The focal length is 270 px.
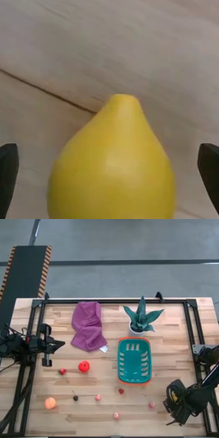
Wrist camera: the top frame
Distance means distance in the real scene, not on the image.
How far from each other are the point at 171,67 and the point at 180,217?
0.07 metres

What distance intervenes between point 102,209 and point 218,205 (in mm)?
45

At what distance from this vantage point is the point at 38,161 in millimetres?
112

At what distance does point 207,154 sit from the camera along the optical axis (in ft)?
0.34

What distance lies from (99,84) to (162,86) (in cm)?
2.6

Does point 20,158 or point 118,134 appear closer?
point 118,134

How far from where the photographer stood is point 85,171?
8.4 cm

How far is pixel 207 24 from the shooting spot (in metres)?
0.11

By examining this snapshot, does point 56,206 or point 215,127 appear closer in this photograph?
point 56,206

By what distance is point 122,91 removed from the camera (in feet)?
0.36

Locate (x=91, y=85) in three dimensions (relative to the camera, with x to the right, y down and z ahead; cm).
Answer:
(-0.7, -1.0, 10.7)

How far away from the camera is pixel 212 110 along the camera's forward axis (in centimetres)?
11.8

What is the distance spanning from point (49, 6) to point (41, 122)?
0.04 metres

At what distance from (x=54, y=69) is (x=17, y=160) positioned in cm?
3.8

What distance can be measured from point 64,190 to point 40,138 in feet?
0.10

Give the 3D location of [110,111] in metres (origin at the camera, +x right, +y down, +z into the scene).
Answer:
(0.000, 0.001, 0.093)

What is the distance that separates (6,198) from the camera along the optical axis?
0.298 ft

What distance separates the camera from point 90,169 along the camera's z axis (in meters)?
0.08

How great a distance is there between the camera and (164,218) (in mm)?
90

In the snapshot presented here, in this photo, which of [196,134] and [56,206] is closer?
[56,206]

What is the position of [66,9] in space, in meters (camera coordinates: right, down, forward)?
(-0.016, -0.037, 0.098)
